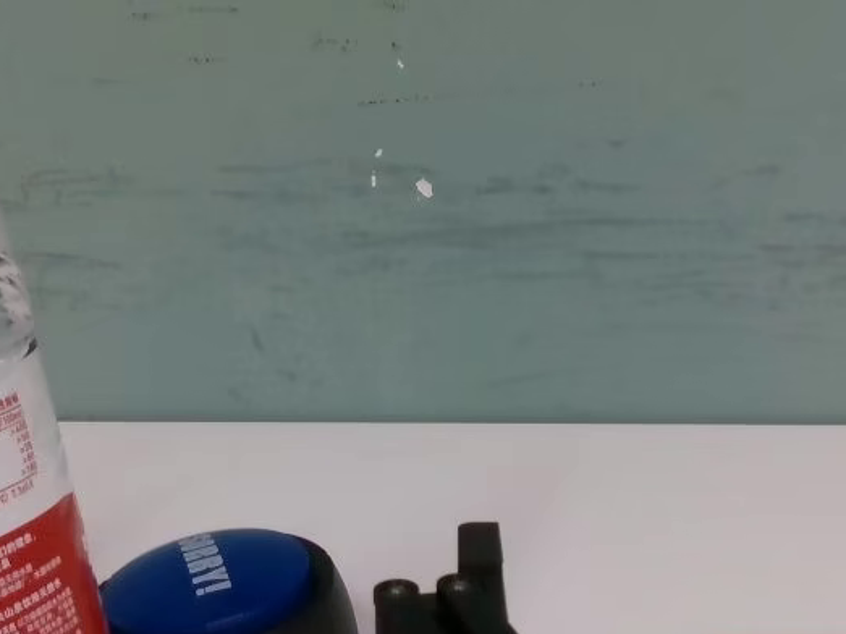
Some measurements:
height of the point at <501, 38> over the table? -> 0.187 m
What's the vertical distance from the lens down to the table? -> 0.188 m
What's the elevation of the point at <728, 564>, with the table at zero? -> 0.000 m
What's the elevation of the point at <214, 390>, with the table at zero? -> 0.017 m
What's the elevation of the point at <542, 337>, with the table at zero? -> 0.045 m
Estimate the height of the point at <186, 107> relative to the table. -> 0.170 m
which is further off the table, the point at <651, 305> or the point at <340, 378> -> The point at <651, 305>
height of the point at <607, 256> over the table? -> 0.085 m
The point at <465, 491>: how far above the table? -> 0.000 m
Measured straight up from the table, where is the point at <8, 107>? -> 0.178 m
